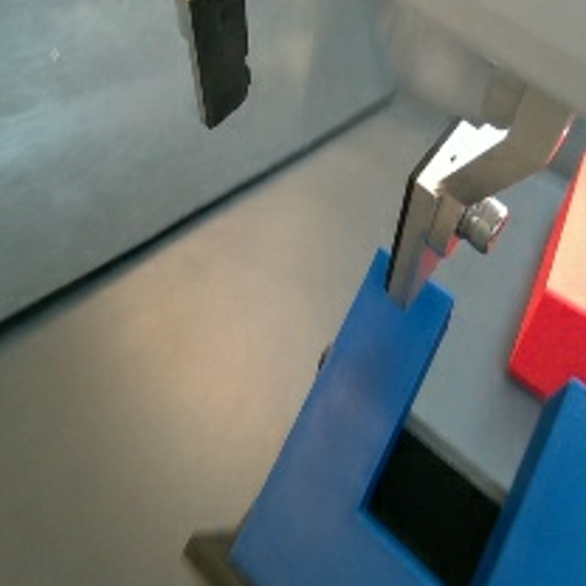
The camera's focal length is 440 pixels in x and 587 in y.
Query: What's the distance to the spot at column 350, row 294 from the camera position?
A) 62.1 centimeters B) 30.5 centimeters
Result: B) 30.5 centimeters
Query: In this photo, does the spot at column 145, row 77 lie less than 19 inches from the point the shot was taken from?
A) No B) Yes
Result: B) Yes
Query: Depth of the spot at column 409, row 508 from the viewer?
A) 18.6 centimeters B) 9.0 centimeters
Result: A) 18.6 centimeters
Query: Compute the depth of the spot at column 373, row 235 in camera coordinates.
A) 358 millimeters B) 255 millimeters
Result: A) 358 millimeters
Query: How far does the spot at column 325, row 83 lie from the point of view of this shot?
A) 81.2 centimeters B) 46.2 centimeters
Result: B) 46.2 centimeters
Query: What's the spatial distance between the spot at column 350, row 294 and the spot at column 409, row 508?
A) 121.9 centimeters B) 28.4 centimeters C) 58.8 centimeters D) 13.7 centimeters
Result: D) 13.7 centimeters
